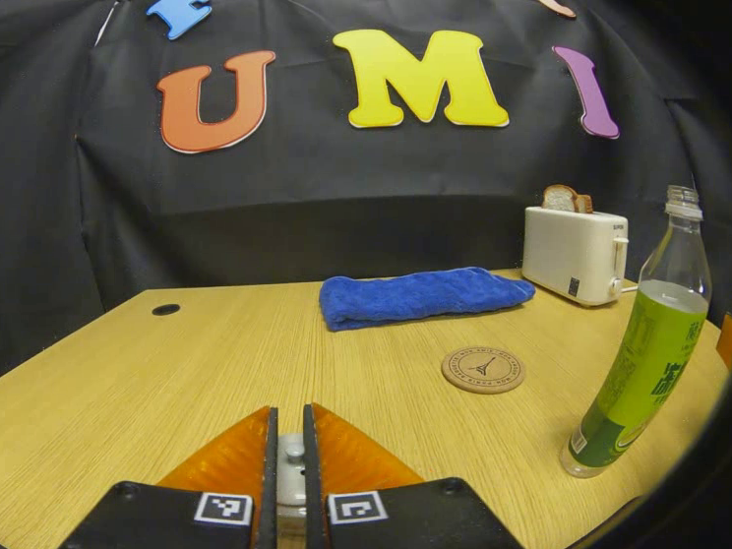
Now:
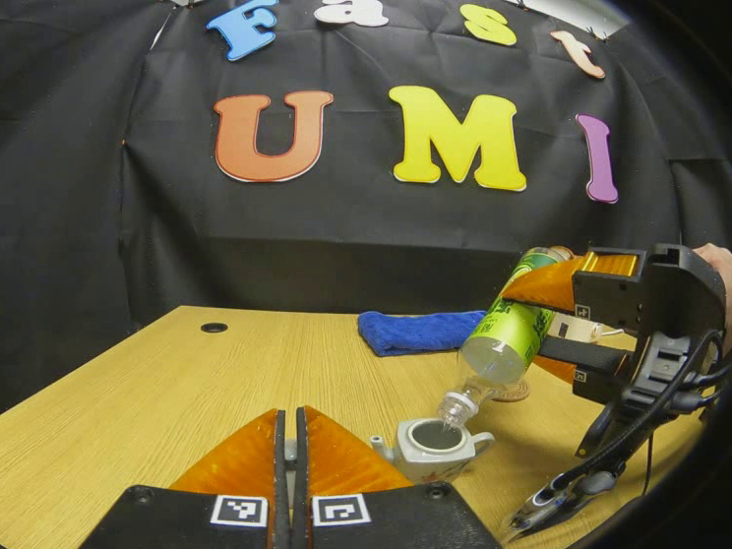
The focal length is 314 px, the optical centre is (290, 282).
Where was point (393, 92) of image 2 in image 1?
[337, 39]
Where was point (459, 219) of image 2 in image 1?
[433, 163]
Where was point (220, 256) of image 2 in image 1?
[178, 234]
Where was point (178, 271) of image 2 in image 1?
[143, 255]
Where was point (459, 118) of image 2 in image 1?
[417, 55]
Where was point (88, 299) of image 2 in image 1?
[60, 295]
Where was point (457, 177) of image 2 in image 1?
[424, 116]
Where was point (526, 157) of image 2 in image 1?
[504, 91]
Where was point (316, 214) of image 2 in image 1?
[268, 177]
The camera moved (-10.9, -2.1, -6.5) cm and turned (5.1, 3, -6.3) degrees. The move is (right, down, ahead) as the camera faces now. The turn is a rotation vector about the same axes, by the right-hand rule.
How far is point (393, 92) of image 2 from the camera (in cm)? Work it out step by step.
In image 1: (337, 39)
Lens distortion: too large to triangulate
Depth by eye ≈ 60.8 cm
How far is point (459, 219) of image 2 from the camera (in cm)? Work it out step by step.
In image 1: (433, 163)
Lens distortion: too large to triangulate
Depth by eye ≈ 62.3 cm
